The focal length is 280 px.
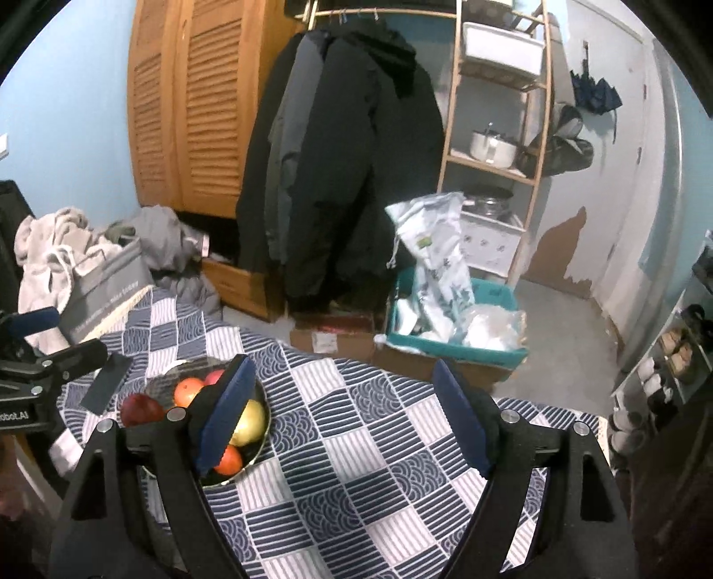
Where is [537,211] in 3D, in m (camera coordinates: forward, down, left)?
(0.900, -0.315, -0.792)

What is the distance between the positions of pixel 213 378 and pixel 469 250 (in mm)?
737

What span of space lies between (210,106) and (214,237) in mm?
566

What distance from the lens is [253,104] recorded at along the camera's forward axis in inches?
23.61

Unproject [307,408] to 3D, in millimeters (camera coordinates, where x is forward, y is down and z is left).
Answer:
(405, 190, 59)

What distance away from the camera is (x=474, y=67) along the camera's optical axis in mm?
568

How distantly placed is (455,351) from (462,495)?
1.077 ft

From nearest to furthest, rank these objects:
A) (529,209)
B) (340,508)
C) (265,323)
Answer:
1. (340,508)
2. (529,209)
3. (265,323)

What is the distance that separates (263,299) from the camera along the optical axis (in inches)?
38.83

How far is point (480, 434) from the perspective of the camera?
68mm

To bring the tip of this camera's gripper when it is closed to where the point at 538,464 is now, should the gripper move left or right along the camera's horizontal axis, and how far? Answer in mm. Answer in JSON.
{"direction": "right", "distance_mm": 59}

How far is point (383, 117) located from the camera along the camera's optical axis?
0.554 m

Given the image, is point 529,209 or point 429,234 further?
point 529,209

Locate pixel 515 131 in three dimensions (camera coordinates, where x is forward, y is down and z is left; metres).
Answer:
(0.756, -0.587, -0.639)

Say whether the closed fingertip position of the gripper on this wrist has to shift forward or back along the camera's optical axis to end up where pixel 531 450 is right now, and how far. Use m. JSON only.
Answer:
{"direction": "back", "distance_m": 0.075}

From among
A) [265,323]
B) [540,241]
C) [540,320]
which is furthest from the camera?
[540,241]

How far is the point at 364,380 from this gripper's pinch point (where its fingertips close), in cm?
34.4

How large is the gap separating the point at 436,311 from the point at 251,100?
2.444 ft

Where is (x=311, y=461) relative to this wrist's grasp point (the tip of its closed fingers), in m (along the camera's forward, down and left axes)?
(0.200, 0.206, 0.048)

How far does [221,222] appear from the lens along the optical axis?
104.3cm

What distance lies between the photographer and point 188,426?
0.068 m

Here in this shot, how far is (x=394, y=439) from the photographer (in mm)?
378

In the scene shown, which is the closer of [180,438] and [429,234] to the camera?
[180,438]

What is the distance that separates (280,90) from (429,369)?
795 mm

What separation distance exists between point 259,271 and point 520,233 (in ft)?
2.540

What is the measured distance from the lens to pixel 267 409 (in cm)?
35.8

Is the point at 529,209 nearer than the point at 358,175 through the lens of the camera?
No
